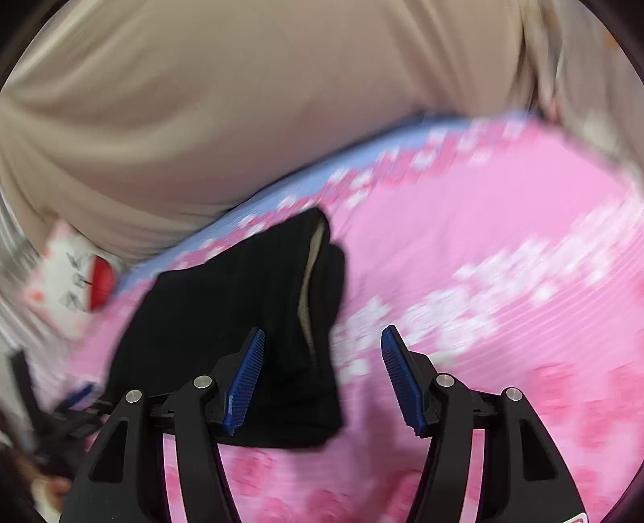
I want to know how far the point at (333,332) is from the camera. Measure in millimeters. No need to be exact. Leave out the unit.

188

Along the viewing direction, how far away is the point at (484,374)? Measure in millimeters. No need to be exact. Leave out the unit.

115

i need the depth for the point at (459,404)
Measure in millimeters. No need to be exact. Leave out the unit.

62

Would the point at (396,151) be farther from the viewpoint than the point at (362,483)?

Yep.

